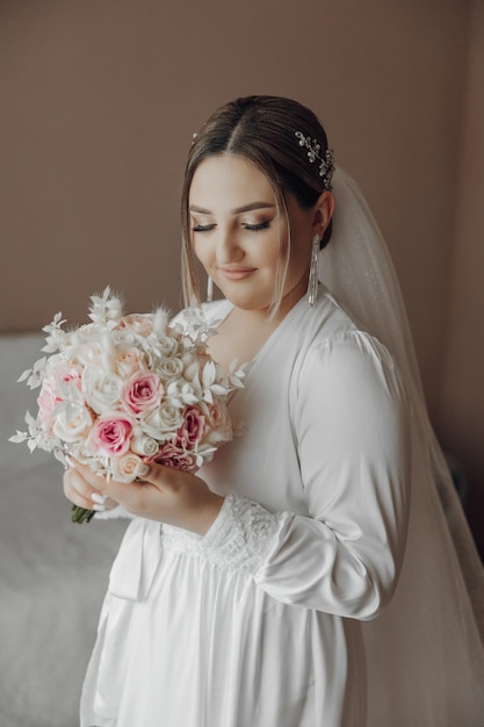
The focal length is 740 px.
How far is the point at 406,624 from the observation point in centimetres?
173

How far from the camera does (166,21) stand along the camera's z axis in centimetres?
291

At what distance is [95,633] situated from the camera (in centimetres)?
221

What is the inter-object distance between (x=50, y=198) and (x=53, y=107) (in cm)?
34

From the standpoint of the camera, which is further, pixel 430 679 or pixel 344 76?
pixel 344 76

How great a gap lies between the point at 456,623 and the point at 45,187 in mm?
2167

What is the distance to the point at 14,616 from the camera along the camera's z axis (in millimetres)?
2141

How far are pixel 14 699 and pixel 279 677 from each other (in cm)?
120

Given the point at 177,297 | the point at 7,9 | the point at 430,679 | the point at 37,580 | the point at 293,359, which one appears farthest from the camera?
the point at 177,297

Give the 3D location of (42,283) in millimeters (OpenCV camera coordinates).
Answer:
(-822, -327, 3049)

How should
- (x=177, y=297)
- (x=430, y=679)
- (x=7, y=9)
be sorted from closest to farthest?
(x=430, y=679) → (x=7, y=9) → (x=177, y=297)

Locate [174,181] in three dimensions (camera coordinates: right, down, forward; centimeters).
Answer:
(-28, -76, 308)

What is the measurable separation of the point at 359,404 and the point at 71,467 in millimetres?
495

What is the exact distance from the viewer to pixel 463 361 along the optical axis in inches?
140

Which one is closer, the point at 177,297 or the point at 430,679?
the point at 430,679

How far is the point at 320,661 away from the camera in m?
1.30

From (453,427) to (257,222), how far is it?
2.69 m

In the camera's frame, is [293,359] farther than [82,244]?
No

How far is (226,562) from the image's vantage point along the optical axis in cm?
122

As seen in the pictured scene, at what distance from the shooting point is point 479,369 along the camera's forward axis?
3414 mm

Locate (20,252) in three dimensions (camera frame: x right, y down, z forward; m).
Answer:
(-0.89, -0.45, 2.98)

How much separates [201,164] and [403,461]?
1.95 ft

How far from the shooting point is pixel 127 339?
1.12 m
